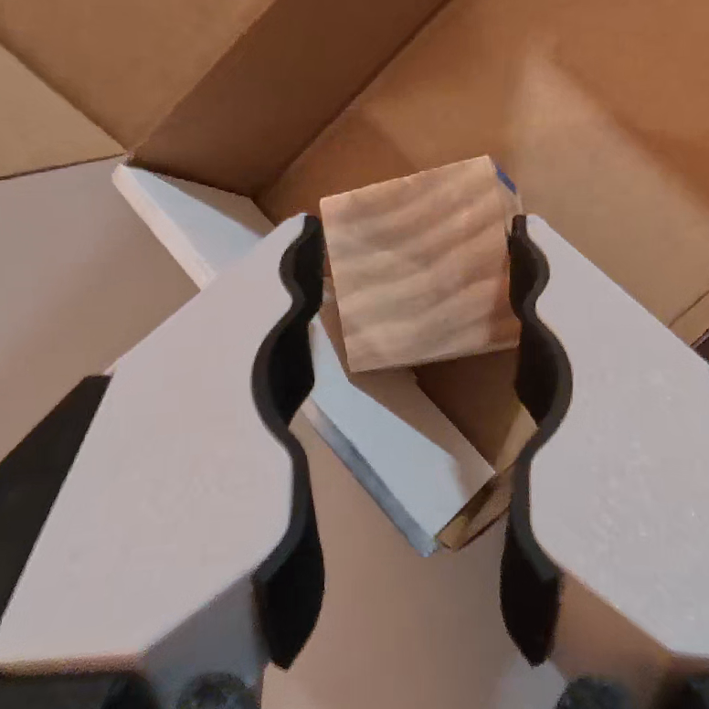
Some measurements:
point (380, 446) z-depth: 0.144 m
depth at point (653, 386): 0.091 m
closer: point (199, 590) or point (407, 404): point (199, 590)
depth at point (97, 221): 0.225 m
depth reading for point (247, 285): 0.114 m
